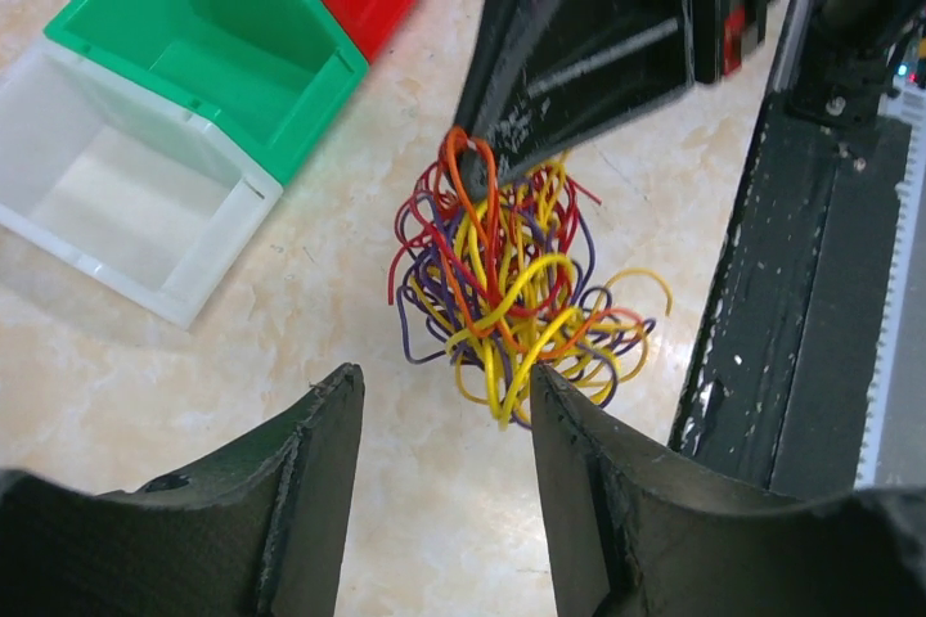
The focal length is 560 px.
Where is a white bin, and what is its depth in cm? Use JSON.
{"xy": [108, 174], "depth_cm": 42.5}
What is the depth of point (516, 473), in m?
0.371
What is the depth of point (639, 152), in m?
0.445
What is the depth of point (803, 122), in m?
0.454
